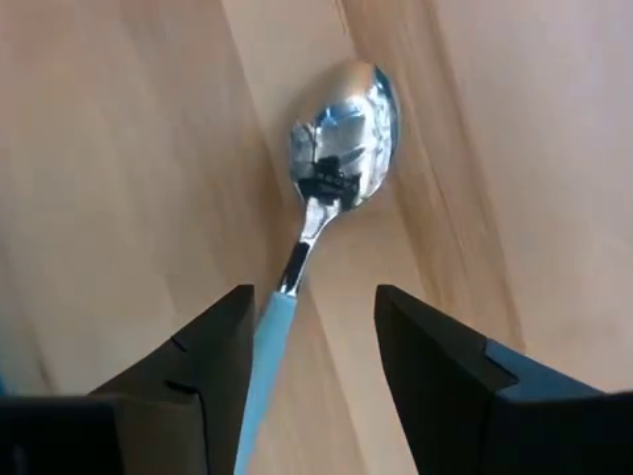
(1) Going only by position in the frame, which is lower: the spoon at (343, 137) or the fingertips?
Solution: The fingertips
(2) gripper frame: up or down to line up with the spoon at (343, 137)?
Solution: Up
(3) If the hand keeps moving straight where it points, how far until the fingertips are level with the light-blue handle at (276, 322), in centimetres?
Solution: About 1.5 cm
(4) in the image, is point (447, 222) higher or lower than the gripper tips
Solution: Higher
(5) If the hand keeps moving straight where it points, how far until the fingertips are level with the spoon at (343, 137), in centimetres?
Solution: About 2.1 cm
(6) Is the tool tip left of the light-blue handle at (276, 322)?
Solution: No
